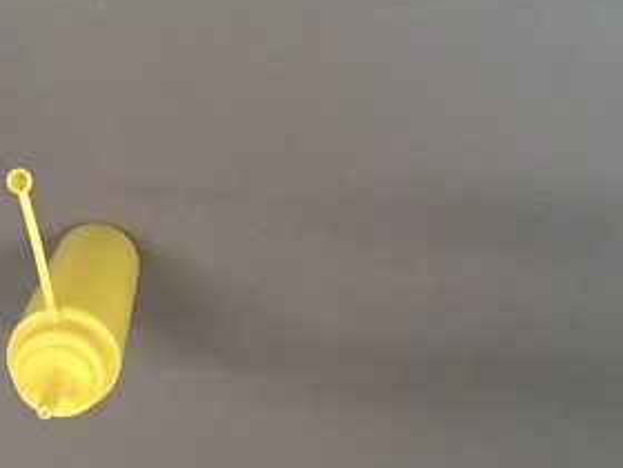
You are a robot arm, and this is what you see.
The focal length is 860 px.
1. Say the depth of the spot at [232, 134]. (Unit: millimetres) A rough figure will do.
465mm.
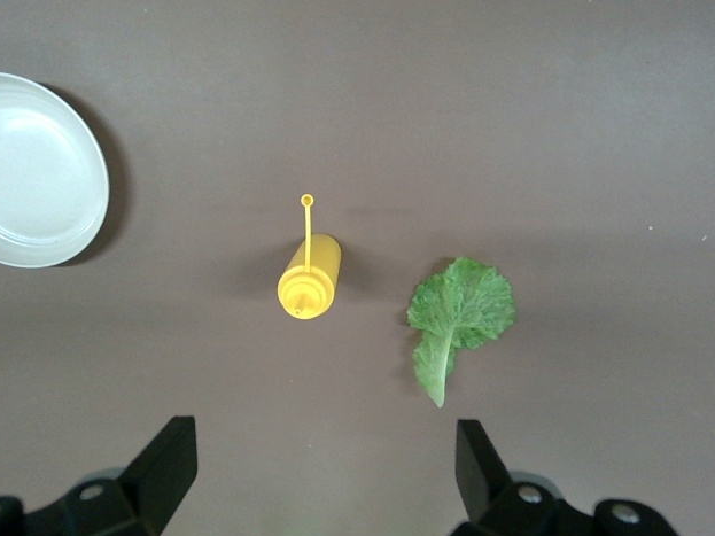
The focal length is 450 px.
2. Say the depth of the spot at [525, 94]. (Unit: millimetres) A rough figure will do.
460mm.
